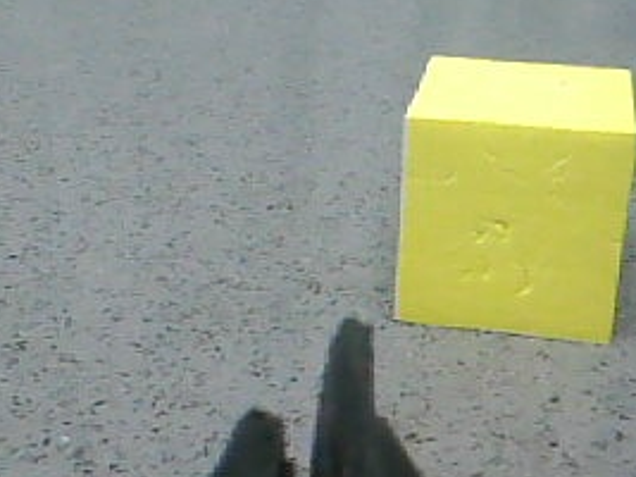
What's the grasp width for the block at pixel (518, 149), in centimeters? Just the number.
5.8
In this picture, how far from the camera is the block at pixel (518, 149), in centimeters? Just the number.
30.3
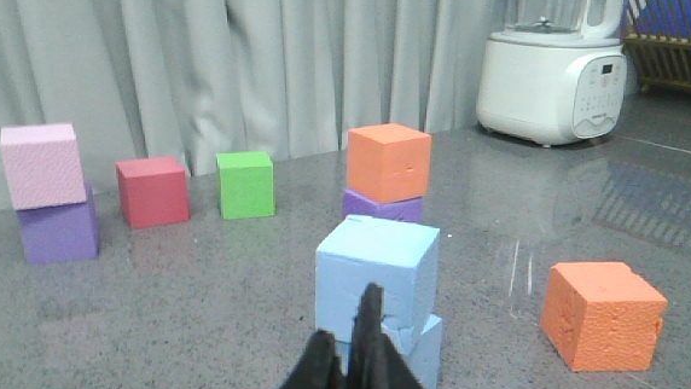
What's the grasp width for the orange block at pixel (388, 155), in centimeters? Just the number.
8.1
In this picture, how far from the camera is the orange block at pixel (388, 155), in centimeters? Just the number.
55.5
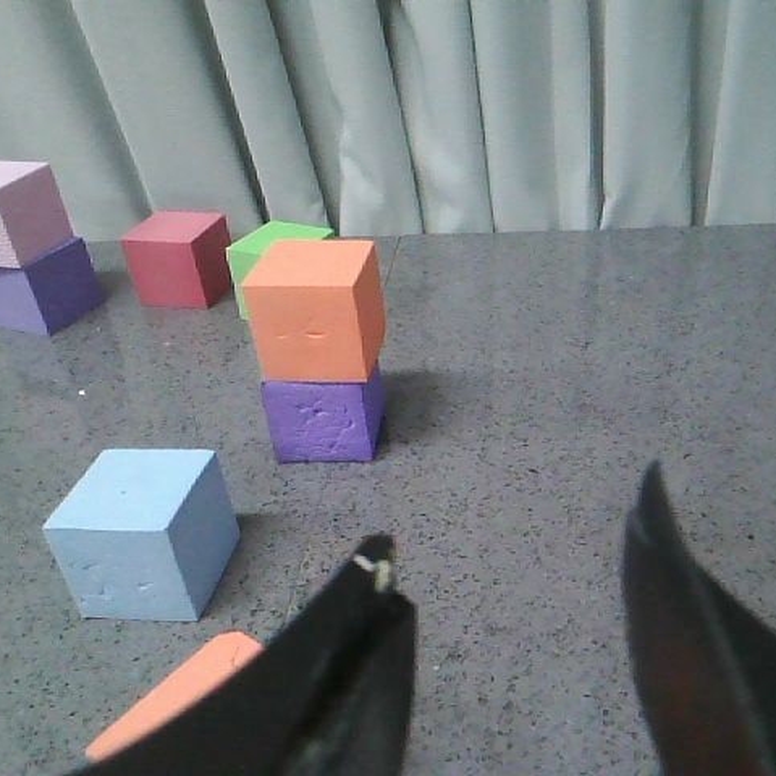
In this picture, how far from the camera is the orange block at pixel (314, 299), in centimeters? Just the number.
42.6
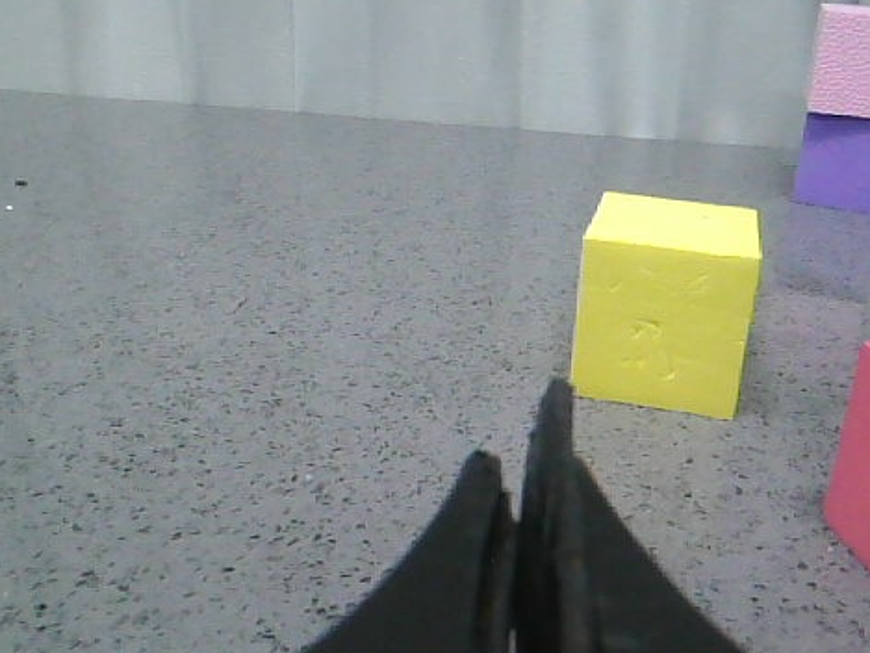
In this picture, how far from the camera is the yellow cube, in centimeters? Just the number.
30.6
